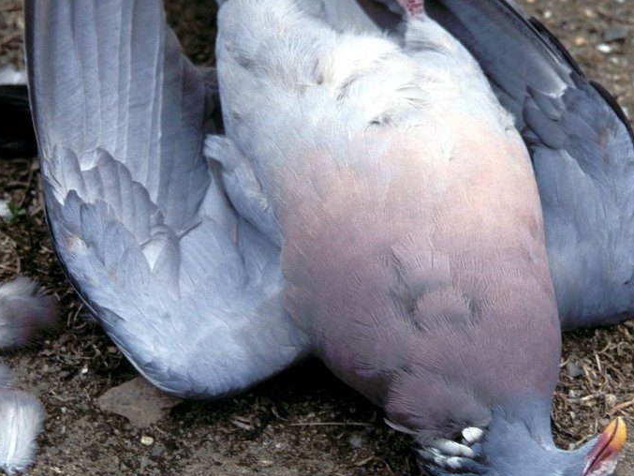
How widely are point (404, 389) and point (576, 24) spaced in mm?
1924

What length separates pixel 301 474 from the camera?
331cm

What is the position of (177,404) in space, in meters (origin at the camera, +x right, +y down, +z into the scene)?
(-0.40, 0.48, 3.48)

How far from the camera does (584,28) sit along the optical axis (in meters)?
4.37

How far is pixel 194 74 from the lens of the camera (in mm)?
3760

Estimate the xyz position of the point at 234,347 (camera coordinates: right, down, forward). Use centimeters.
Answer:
(-22, 29, 325)

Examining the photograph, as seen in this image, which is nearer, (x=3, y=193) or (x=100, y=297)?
(x=100, y=297)

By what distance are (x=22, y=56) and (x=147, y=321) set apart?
1.44 meters

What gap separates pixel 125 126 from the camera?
3497mm

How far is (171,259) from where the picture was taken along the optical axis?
3.39 meters

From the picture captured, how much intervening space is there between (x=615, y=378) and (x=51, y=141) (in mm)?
1772

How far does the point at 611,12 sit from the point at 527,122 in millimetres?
1038

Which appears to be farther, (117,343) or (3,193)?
(3,193)

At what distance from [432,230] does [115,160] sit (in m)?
0.95

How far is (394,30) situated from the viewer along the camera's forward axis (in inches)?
151

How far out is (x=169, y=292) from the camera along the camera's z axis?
332 centimetres

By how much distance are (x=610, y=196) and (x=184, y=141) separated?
1286 mm

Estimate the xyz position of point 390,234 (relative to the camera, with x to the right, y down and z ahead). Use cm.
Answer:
(19, -1, 316)

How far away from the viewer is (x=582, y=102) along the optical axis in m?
3.52

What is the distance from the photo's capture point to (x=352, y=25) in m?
3.85
